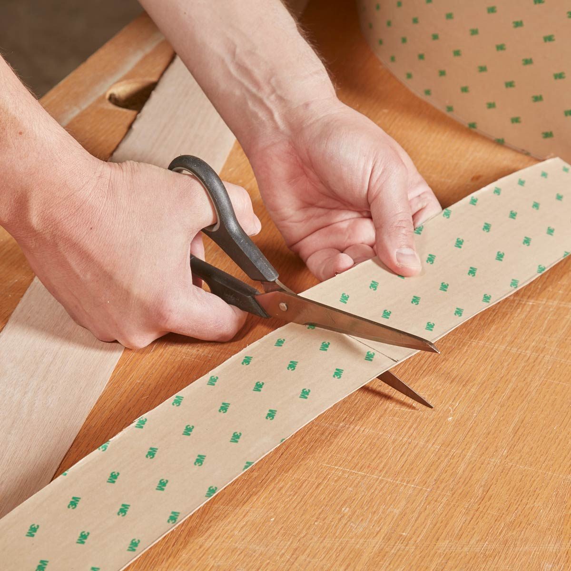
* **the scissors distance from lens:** 55.8cm.
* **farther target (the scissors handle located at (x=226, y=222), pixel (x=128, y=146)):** Pixel (x=128, y=146).
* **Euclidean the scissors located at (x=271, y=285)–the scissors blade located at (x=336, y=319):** 4.8cm.
